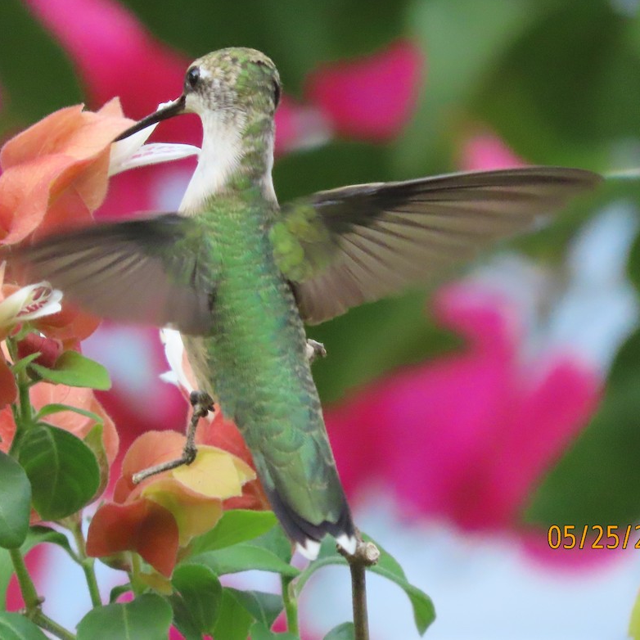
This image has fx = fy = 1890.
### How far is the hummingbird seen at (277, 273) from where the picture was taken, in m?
0.290 m

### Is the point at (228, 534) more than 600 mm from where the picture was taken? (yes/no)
no

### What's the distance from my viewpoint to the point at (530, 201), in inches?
10.6 in

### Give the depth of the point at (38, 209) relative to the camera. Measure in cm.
23.2 cm

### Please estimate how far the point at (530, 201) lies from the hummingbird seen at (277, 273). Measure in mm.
42 mm

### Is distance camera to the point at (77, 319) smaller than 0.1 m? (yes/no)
no

